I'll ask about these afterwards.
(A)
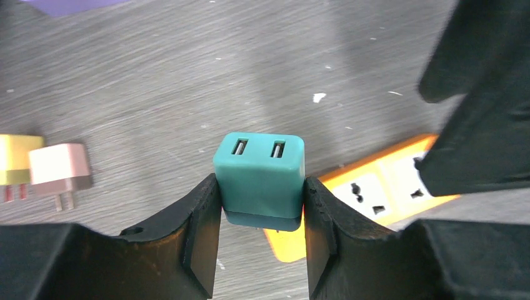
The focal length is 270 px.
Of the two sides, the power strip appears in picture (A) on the right.
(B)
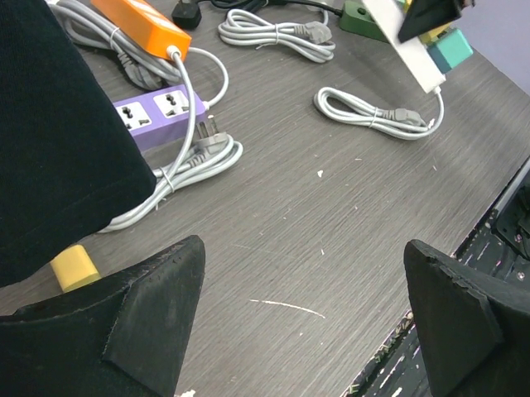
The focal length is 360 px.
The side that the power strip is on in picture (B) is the left.
